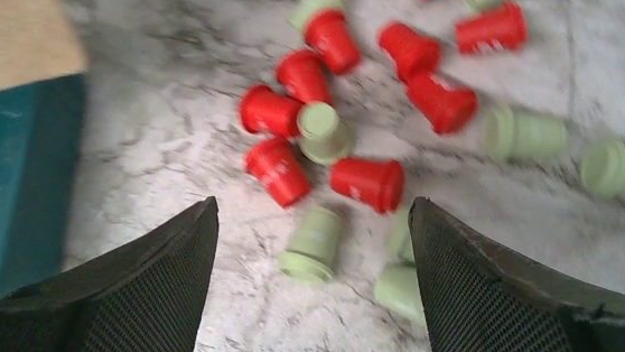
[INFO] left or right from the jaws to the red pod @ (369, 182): right
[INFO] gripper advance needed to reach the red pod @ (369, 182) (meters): 0.08
